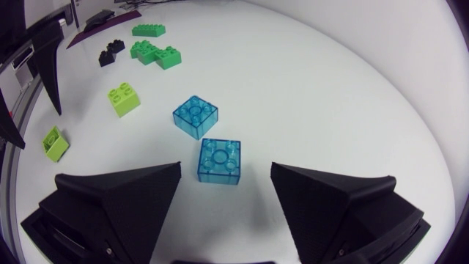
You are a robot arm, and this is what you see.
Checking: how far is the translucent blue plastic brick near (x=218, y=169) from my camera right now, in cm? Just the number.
11.8
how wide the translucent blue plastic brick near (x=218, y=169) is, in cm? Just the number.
3.1
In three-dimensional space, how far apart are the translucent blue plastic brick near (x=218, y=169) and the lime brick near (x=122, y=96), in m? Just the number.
0.138
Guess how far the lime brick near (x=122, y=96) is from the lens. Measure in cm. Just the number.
16.3
